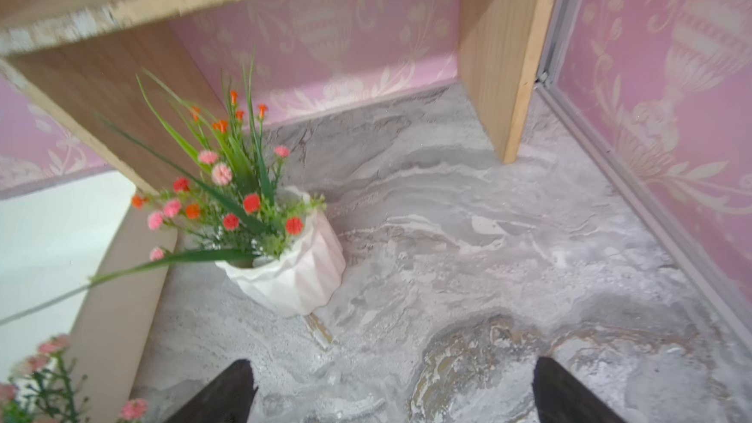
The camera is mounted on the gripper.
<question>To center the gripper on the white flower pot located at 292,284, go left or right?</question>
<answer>left</answer>
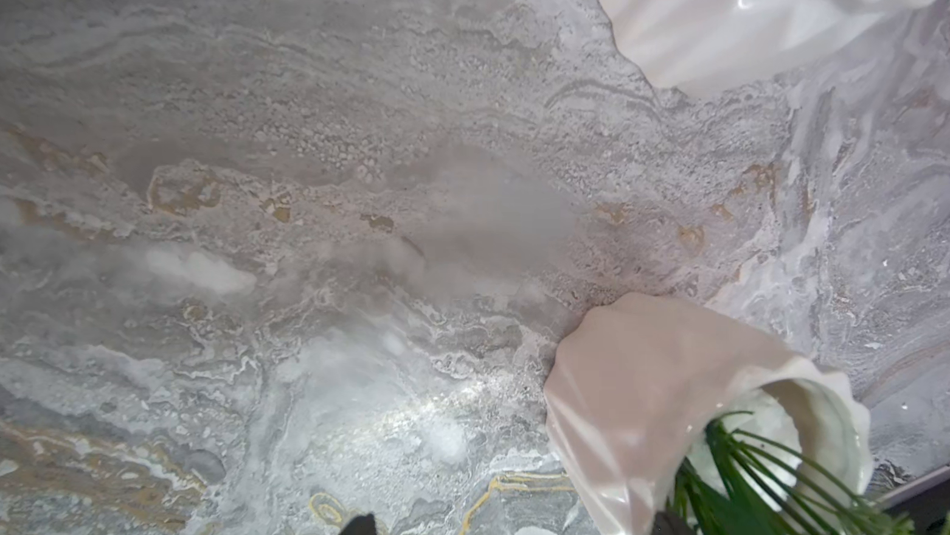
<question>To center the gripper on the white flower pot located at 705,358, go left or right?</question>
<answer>right</answer>
